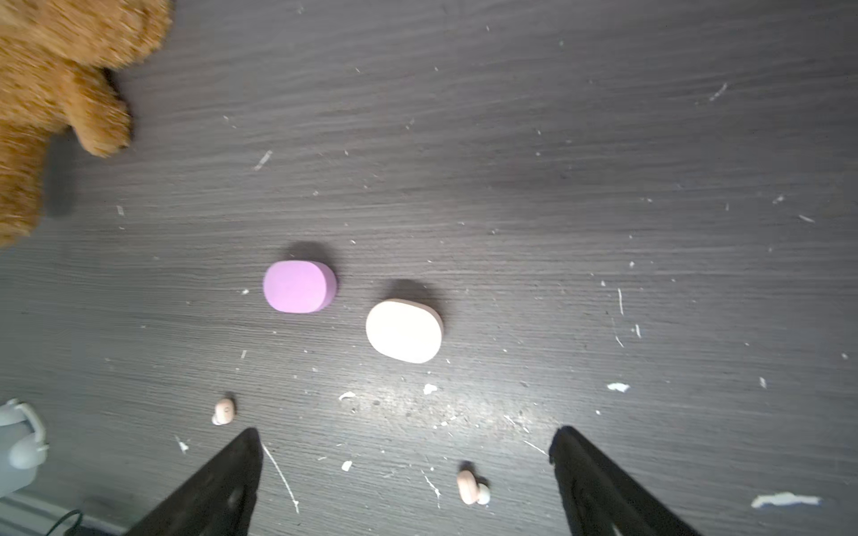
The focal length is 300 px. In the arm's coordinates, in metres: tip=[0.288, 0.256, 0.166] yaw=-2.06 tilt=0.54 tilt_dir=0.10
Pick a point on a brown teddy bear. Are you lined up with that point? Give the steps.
Brown teddy bear: at (64, 39)
Where the gripper would land: (468, 333)
Error right in the picture ≈ -0.333 m
Error up in the picture ≈ 0.236 m
Picture right, in the arm's axes = (cos(yaw), sin(yaw)) = (cos(-2.06), sin(-2.06)) = (-0.470, -0.883)
Picture up, in the arm's axes = (-sin(yaw), cos(yaw)) = (0.883, -0.470)
Move = error right × picture right + error up × picture up = -0.333 × (-0.470, -0.883) + 0.236 × (0.883, -0.470) = (0.365, 0.183) m
Goal = tip + move = (0.288, 0.256) + (0.365, 0.183) = (0.653, 0.439) m
Distance to move = √(0.365² + 0.183²) = 0.408 m
Lined up (within 0.02 m)? 0.408 ≥ 0.02, so no
